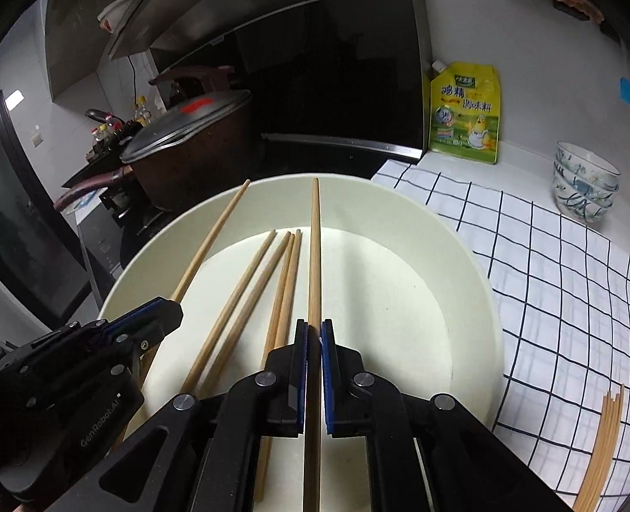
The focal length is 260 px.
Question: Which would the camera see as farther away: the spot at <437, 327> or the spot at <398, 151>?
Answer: spot at <398, 151>

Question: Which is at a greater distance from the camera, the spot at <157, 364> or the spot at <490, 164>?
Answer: spot at <490, 164>

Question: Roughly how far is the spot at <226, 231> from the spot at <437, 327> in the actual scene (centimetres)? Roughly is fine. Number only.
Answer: 21

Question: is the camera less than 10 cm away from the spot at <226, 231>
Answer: no

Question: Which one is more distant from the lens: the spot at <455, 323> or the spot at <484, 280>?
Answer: spot at <455, 323>

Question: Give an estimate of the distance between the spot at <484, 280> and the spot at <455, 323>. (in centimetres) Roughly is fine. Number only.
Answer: 4

